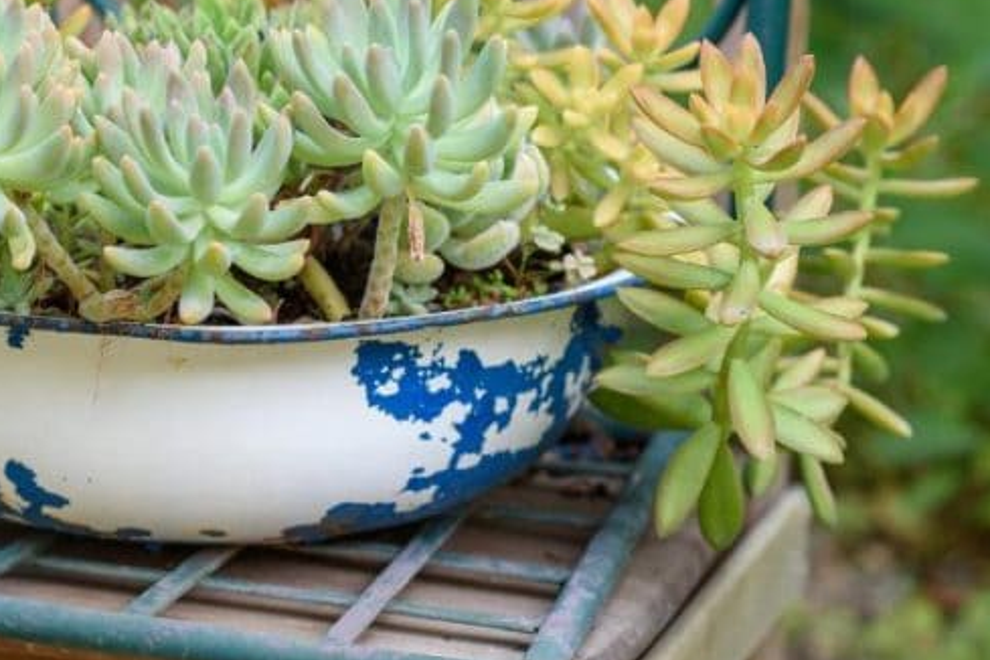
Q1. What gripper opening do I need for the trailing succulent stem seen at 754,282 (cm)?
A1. approximately 10.6 cm

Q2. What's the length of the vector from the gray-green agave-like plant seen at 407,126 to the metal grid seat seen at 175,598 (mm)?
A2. approximately 196 mm

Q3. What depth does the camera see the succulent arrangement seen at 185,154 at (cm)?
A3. approximately 113.3 cm

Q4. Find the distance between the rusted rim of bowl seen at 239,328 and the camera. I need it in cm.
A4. approximately 117.0 cm

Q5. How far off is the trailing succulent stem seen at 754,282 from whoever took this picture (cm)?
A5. approximately 118.4 cm

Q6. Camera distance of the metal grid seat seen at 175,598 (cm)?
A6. approximately 121.3 cm

